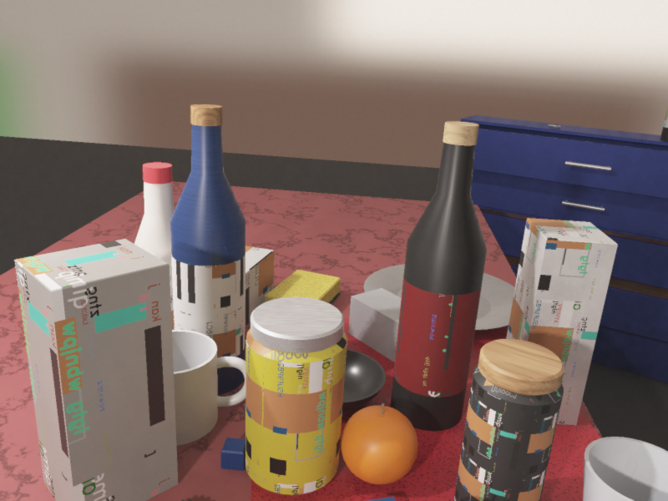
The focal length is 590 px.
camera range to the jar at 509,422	42.7 cm
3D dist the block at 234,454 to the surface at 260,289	32.9 cm
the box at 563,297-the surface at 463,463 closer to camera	The surface at 463,463
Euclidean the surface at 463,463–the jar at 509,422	6.8 cm
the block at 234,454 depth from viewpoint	52.1 cm
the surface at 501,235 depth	203.8 cm
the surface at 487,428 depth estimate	43.9 cm
